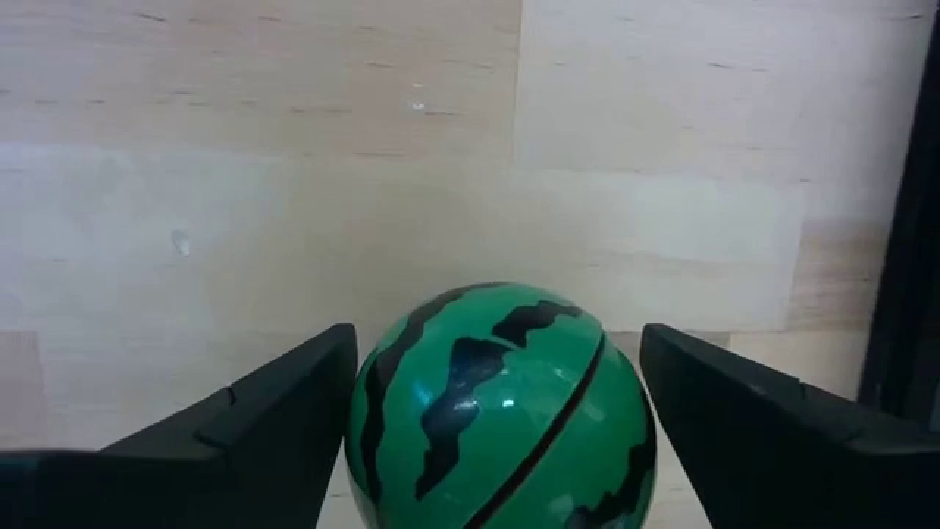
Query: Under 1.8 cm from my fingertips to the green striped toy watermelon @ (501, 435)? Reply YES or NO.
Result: NO
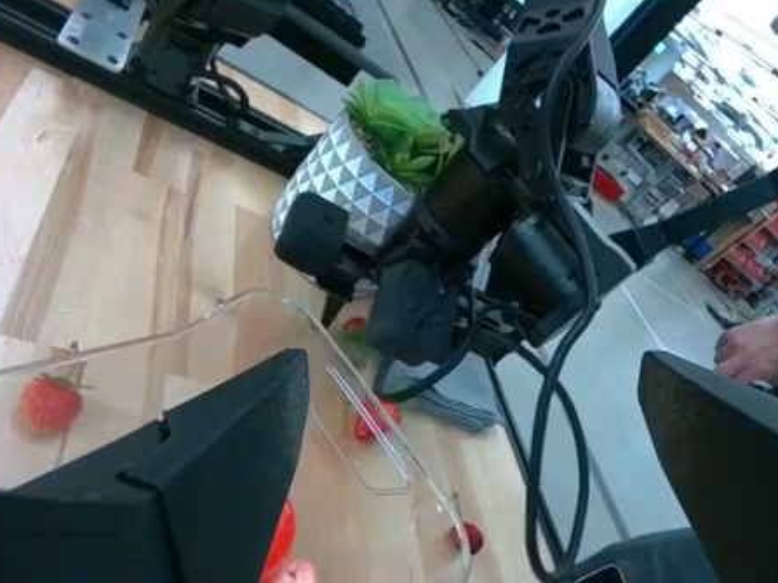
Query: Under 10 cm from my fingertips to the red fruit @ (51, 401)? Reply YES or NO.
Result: NO
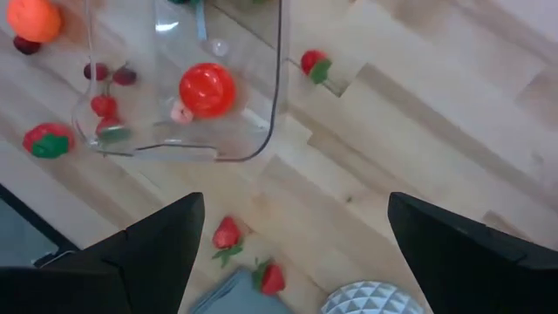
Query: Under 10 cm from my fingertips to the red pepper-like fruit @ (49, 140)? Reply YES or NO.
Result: NO
